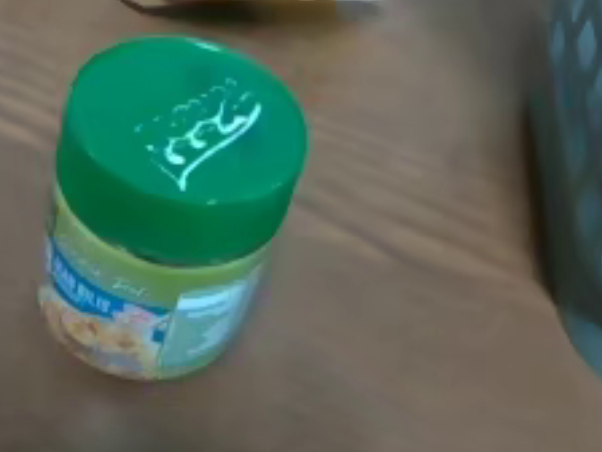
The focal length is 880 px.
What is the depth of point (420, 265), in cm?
33.3
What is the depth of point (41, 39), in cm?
37.5
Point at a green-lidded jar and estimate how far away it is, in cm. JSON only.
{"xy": [178, 208], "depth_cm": 21.0}
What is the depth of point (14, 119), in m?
0.334
